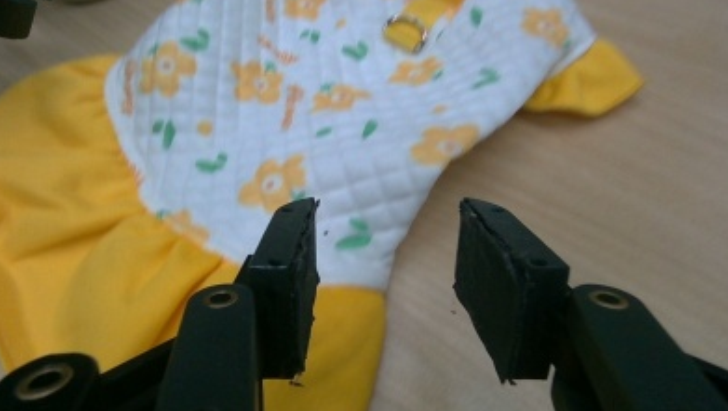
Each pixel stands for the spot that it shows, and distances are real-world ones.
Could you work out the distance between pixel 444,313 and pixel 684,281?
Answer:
Approximately 95 mm
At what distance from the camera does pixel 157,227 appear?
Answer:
Approximately 172 mm
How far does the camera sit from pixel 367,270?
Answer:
Approximately 158 mm
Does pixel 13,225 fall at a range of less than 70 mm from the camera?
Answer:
No
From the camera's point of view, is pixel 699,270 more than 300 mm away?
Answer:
No
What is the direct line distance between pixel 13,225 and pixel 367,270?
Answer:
Approximately 154 mm
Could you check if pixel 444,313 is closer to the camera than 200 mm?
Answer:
Yes
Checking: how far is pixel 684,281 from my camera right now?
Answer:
Approximately 159 mm
